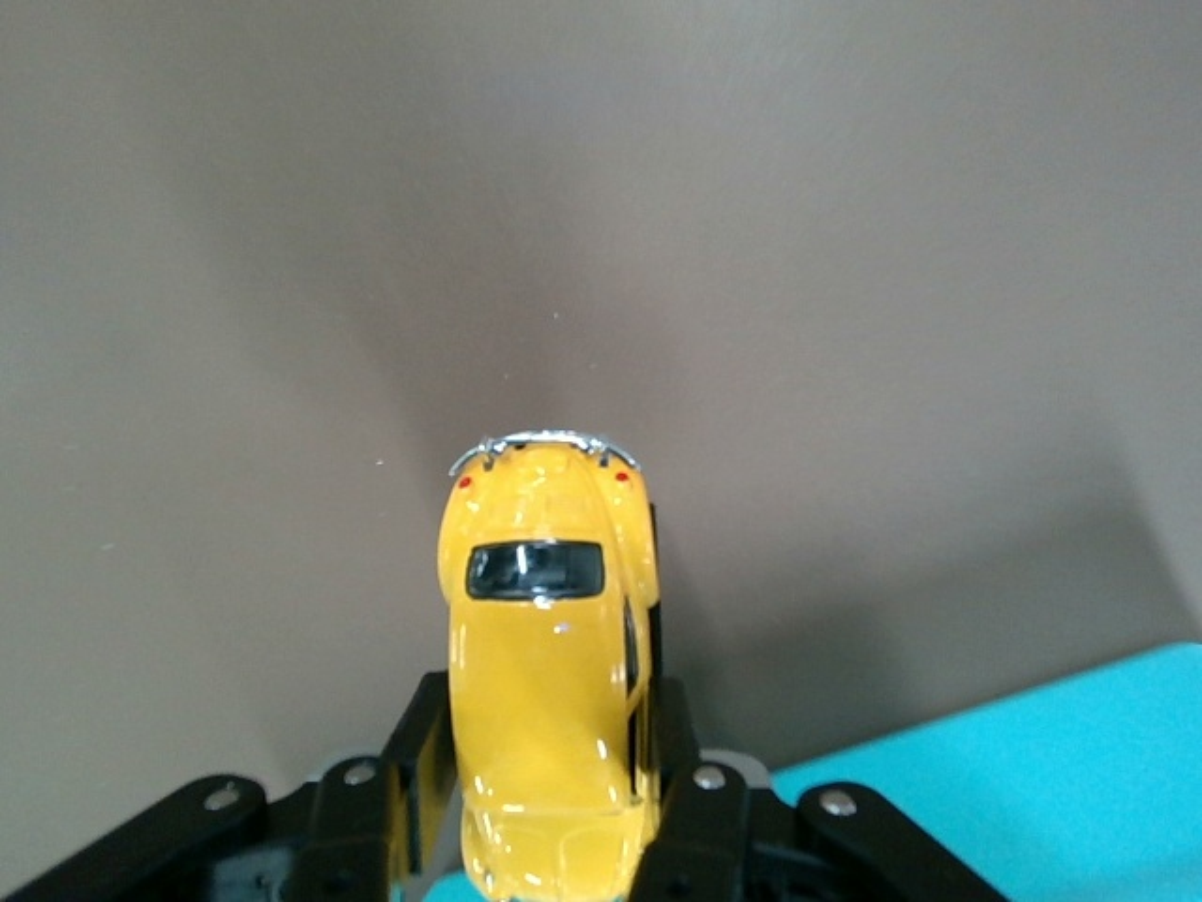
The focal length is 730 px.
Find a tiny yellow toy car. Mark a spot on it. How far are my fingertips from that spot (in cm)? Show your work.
Where the fingertips would meet: at (557, 718), depth ≈ 16.4 cm
Tiny yellow toy car: at (549, 577), depth ≈ 13.9 cm
Ahead = object depth − fingertip depth = 13.9 − 16.4 = -2.5 cm
Right of the fingertips ≈ 0.0 cm
Down from the fingertips ≈ -3.6 cm
Distance = √(ahead² + right² + down²) = √((-2.5)² + 0.0² + (-3.6)²) = 4.4 cm
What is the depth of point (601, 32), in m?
0.221
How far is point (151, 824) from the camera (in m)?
0.103
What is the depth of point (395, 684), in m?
0.280
